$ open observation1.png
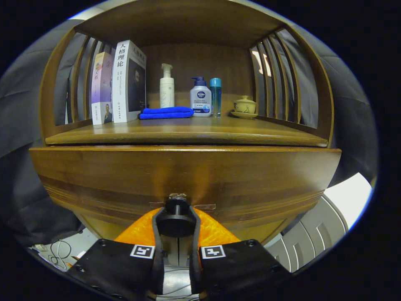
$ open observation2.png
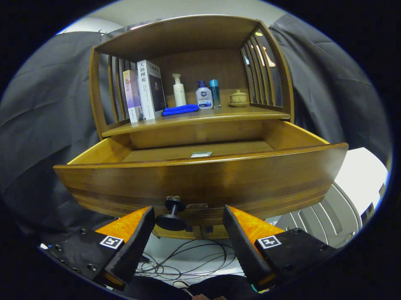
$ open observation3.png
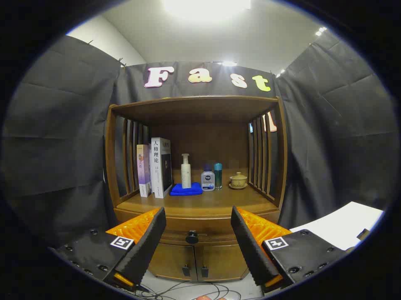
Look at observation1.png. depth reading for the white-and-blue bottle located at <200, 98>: 14.0 inches.
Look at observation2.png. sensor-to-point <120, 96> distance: 16.8 inches.
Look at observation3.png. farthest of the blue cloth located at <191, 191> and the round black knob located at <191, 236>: The blue cloth.
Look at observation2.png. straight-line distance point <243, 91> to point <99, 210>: 28.6 inches.
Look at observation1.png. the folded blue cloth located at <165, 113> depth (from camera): 12.5 inches.
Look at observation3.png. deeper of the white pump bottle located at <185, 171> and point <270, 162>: The white pump bottle located at <185, 171>.
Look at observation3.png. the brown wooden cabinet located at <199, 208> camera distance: 16.0 inches.
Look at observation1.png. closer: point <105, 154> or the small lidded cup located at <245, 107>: Point <105, 154>.
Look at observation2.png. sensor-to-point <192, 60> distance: 20.9 inches.
